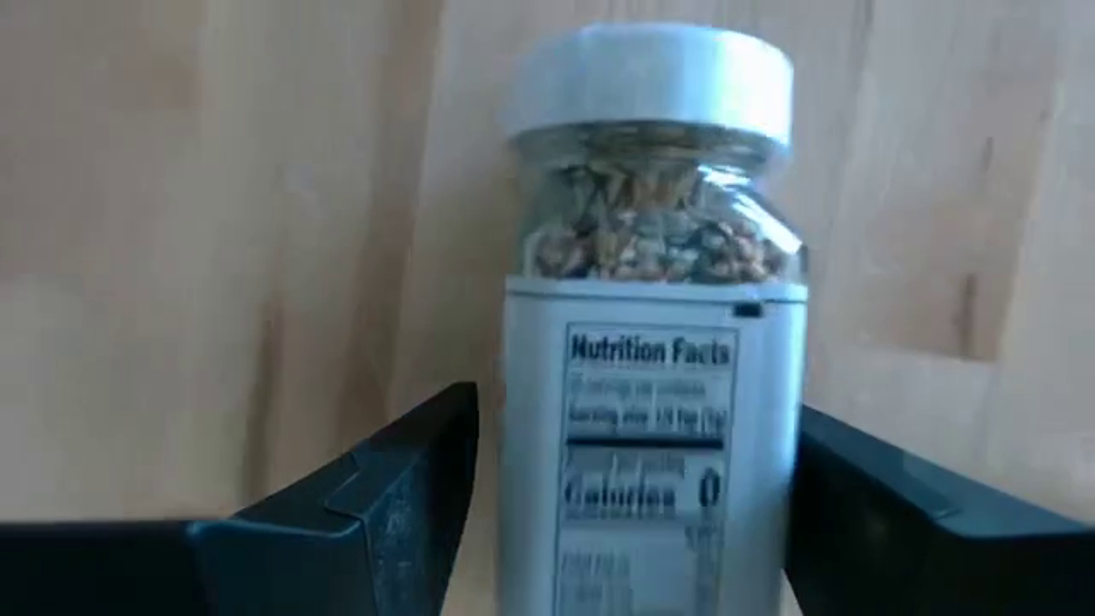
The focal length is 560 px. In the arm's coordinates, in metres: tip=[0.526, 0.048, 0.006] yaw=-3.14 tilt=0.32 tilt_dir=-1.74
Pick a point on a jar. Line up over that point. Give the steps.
Jar: pixel (656, 332)
Spot straight below the gripper: (611, 403)
Gap right in the image ≈ 0.001 m
Gap up in the image ≈ 0.017 m
Image right, in the arm's axes = (cos(yaw), sin(yaw)) = (cos(-3.14), sin(-3.14)) = (-1.000, -0.002)
Image up, in the arm's axes = (-sin(yaw), cos(yaw)) = (0.002, -1.000)
Move = gap right × image right + gap up × image up = 0.001 × (-1.000, -0.002) + 0.017 × (0.002, -1.000) = (-0.001, -0.017) m
New position = tip + move = (0.526, 0.048) + (-0.001, -0.017) = (0.525, 0.031) m
Distance to move = √((-0.001)² + (-0.017)²) = 0.017 m
Lined up before moving (within 0.02 m)? 0.017 < 0.02, so yes
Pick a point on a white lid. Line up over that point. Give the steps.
White lid: pixel (628, 71)
Spot straight below the gripper: (611, 403)
Gap right in the image ≈ -0.003 m
Gap up in the image ≈ 0.051 m
Image right, in the arm's axes = (cos(yaw), sin(yaw)) = (cos(-3.14), sin(-3.14)) = (-1.000, -0.002)
Image up, in the arm's axes = (-sin(yaw), cos(yaw)) = (0.002, -1.000)
Move = gap right × image right + gap up × image up = -0.003 × (-1.000, -0.002) + 0.051 × (0.002, -1.000) = (0.003, -0.051) m
New position = tip + move = (0.526, 0.048) + (0.003, -0.051) = (0.529, -0.003) m
Distance to move = √(0.003² + (-0.051)²) = 0.051 m
Lined up before moving (within 0.02 m)? 0.051 ≥ 0.02, so no
